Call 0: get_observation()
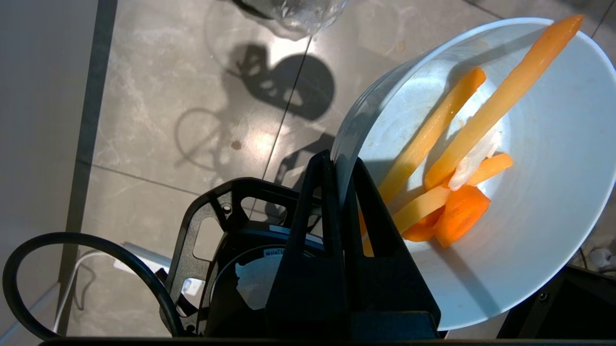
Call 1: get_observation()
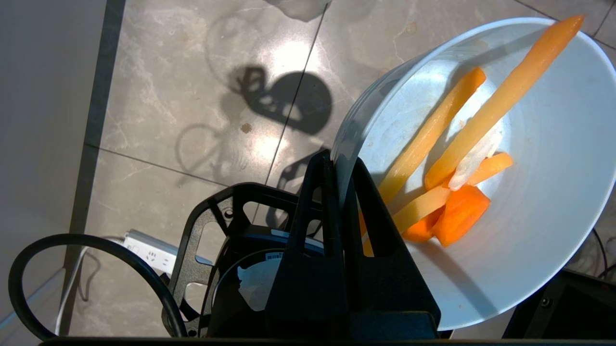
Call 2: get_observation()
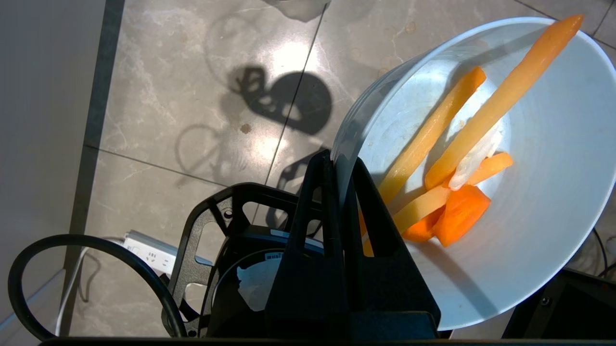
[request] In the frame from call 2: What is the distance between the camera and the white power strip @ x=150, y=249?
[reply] 737 millimeters
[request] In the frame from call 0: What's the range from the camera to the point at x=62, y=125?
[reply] 504 millimeters
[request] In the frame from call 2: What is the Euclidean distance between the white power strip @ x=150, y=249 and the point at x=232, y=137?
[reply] 332 millimeters
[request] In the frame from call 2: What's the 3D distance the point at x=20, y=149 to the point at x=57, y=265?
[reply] 314 millimeters
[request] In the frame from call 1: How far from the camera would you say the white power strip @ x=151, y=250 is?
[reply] 737 millimeters
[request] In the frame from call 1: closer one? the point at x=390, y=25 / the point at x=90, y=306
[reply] the point at x=390, y=25
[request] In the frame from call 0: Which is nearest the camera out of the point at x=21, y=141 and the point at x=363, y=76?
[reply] the point at x=21, y=141
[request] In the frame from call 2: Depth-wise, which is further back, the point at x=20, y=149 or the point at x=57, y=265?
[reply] the point at x=57, y=265
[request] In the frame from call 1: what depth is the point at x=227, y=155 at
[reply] 710 millimeters
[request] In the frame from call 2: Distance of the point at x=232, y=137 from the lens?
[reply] 699 millimeters
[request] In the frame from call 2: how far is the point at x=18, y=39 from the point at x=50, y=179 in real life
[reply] 235 millimeters
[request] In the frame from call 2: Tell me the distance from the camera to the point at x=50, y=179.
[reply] 510 millimeters
